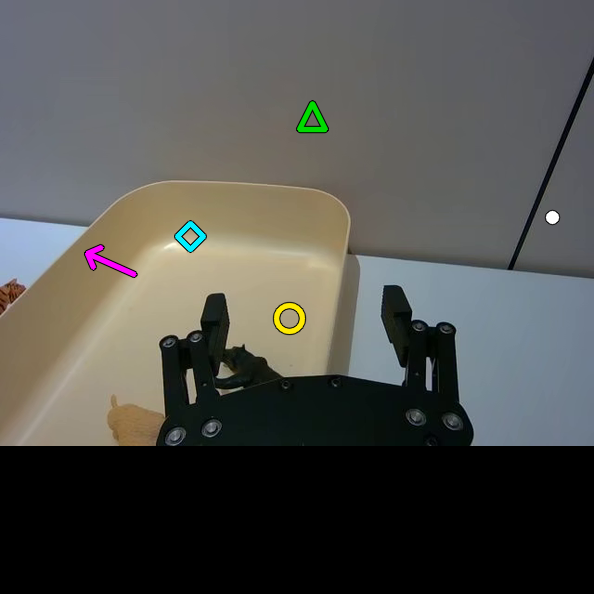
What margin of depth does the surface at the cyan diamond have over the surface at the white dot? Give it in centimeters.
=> 10.0
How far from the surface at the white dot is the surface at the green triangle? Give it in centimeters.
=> 22.6
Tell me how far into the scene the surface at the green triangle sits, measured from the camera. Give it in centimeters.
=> 30.0
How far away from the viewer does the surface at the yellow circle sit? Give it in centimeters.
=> 34.1
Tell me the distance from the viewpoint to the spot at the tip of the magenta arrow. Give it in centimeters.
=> 34.2
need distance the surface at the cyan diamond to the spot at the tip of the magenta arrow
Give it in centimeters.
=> 10.7
